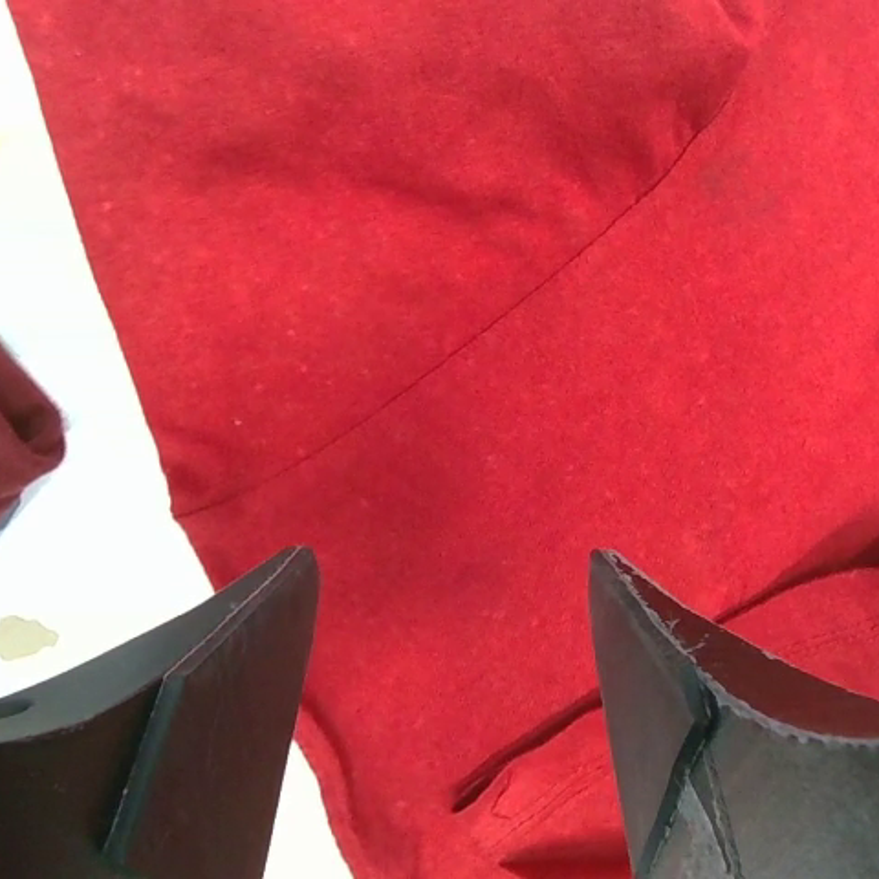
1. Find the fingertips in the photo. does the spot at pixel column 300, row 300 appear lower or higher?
higher
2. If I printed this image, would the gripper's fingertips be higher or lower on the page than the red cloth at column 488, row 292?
lower
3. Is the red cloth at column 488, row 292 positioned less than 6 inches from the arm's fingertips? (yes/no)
yes
